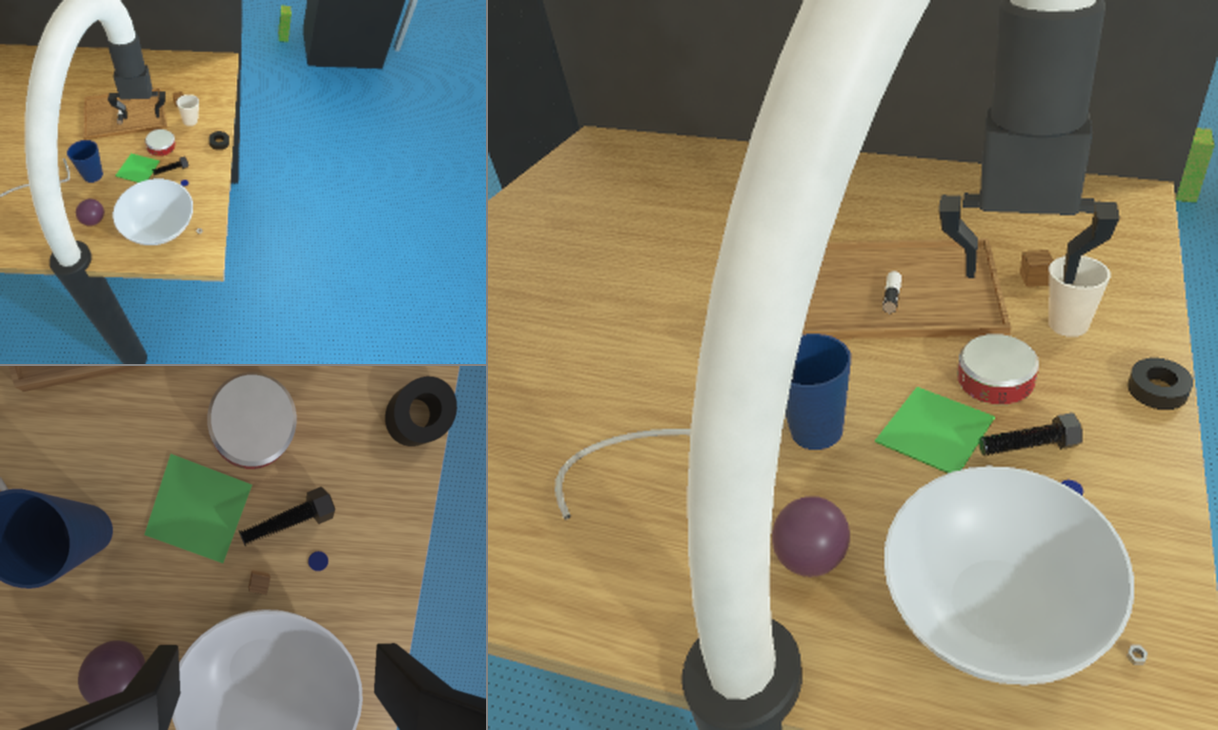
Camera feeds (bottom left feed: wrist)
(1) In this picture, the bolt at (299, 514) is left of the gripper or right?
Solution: right
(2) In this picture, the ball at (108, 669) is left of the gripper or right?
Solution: left
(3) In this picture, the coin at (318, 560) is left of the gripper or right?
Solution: right
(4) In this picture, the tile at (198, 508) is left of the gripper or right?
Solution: left
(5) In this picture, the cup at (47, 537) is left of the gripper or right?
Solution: left
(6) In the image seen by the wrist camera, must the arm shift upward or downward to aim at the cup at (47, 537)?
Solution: up
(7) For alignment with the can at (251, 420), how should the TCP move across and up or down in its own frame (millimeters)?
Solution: left 5 millimeters, up 134 millimeters
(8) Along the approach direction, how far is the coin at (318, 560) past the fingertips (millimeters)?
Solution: approximately 232 millimeters
